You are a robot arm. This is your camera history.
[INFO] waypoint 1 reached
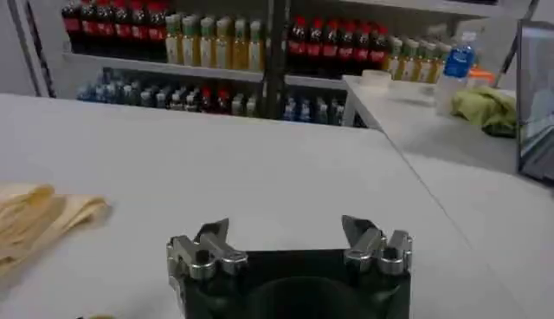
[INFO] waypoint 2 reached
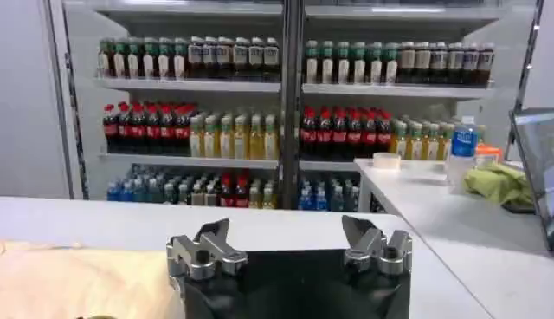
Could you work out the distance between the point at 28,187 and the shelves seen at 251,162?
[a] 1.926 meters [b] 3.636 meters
a
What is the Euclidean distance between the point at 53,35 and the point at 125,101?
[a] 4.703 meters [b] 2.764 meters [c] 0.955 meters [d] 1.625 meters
c
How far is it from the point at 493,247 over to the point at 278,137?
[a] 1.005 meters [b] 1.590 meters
a
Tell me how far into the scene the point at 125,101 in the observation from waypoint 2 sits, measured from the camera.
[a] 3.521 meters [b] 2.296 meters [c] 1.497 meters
c
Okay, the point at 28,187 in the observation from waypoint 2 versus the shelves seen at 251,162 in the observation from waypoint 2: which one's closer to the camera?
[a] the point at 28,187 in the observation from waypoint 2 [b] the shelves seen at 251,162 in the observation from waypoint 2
b
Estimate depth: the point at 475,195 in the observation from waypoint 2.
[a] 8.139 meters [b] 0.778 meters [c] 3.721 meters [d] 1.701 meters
b
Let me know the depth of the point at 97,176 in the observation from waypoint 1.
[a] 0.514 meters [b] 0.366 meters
b
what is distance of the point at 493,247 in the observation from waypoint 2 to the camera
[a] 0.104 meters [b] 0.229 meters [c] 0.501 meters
c
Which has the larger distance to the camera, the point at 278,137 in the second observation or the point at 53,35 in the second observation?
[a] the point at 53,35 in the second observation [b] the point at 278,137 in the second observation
a
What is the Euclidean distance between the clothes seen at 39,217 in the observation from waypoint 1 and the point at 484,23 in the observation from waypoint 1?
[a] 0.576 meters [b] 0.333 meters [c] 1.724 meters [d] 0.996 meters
c
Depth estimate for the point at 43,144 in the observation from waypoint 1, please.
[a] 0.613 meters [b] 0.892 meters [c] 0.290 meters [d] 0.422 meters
d
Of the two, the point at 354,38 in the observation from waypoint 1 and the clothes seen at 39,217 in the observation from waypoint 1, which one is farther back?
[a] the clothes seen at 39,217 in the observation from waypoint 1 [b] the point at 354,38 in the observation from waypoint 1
b
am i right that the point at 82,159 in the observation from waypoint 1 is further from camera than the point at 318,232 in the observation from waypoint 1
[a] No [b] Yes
b
